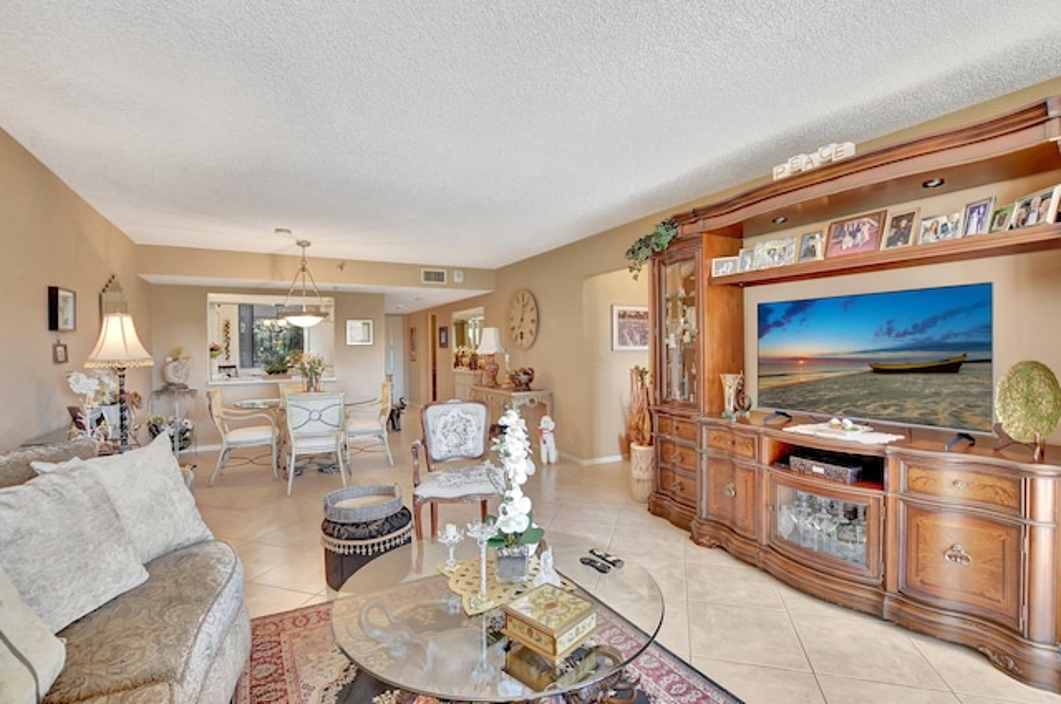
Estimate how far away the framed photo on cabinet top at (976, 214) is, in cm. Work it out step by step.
Edges: (978, 200), (978, 235)
Actual size ≈ 15.4 cm
Size in the image = 235 − 200 = 35 px
Focal length ≈ 490 px
Depth = focal length × actual size / size in the image = 490 × 15.4 / 35 = 215.6 cm
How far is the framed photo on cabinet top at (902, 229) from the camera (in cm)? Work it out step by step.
Edges: (900, 212), (900, 247)
Actual size ≈ 17.4 cm
Size in the image = 247 − 212 = 35 px
Depth = focal length × actual size / size in the image = 490 × 17.4 / 35 = 243.6 cm
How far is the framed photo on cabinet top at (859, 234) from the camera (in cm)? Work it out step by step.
Edges: (826, 237), (884, 228)
Actual size ≈ 31.0 cm
Size in the image = √((884 − 826)² + (237 − 228)²) = 59 px
Depth = focal length × actual size / size in the image = 490 × 31.0 / 59 = 257.5 cm
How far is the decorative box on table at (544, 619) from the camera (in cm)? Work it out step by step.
Edges: (513, 600), (587, 640)
Actual size ≈ 24.9 cm
Size in the image = √((587 − 513)² + (640 − 600)²) = 84 px
Depth = focal length × actual size / size in the image = 490 × 24.9 / 84 = 145.2 cm
